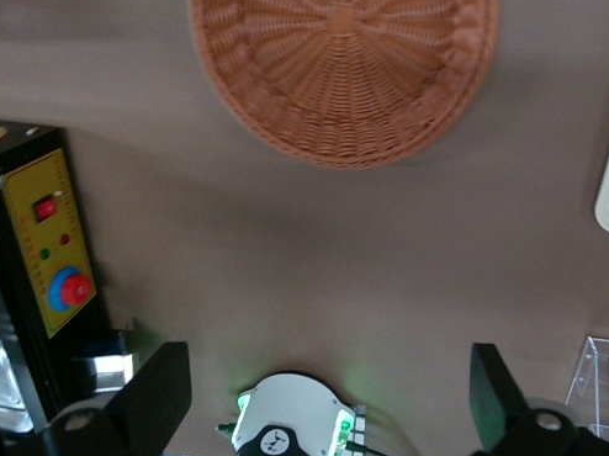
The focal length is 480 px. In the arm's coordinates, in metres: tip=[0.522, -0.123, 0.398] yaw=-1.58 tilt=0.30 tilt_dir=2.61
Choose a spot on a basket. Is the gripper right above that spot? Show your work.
Basket: pixel (345, 9)
Spot straight below the gripper: (409, 98)
Error right in the picture ≈ -0.067 m
Error up in the picture ≈ 0.090 m
Picture right, in the arm's axes = (cos(yaw), sin(yaw)) = (cos(-1.58), sin(-1.58)) = (-0.009, -1.000)
Picture up, in the arm's axes = (-sin(yaw), cos(yaw)) = (1.000, -0.009)
Move = error right · picture right + error up · picture up = -0.067 · (-0.009, -1.000) + 0.090 · (1.000, -0.009) = (0.091, 0.066) m
Target = tip + move = (0.522, -0.123) + (0.091, 0.066) = (0.613, -0.057) m
Distance to move = √(0.091² + 0.066²) = 0.112 m
Lined up (within 0.02 m)? 0.112 ≥ 0.02, so no
